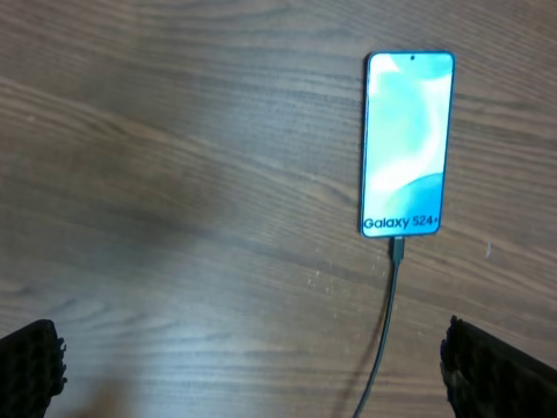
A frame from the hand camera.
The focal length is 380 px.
| the phone at (x=410, y=76) lateral offset from the jaws | right by 0.14 m |
| the phone at (x=410, y=76) forward separation from the gripper tips along the gripper's axis | 0.26 m |
